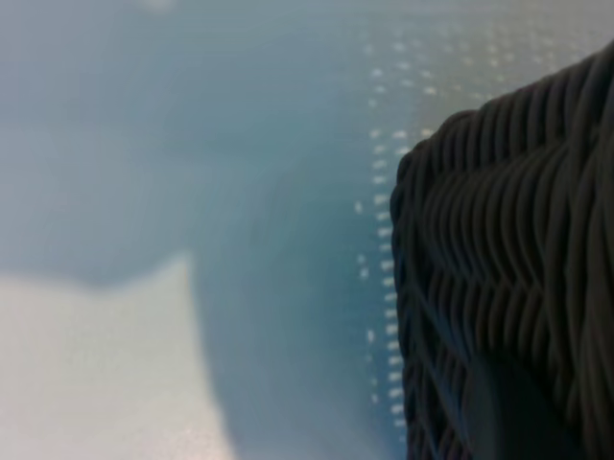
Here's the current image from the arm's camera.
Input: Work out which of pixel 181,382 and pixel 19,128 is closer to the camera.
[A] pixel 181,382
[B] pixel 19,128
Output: [B] pixel 19,128
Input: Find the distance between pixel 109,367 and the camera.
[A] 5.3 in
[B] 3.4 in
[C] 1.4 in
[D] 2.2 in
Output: [A] 5.3 in
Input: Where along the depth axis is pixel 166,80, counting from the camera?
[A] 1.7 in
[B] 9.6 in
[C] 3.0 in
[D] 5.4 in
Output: [D] 5.4 in
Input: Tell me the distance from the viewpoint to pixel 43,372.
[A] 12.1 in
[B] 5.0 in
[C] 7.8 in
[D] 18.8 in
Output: [B] 5.0 in
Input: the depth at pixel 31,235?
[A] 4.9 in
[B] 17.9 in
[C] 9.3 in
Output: [A] 4.9 in
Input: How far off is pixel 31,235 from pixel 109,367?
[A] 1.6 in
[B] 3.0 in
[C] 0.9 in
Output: [A] 1.6 in
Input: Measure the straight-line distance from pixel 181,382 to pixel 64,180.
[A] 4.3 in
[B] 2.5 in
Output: [B] 2.5 in
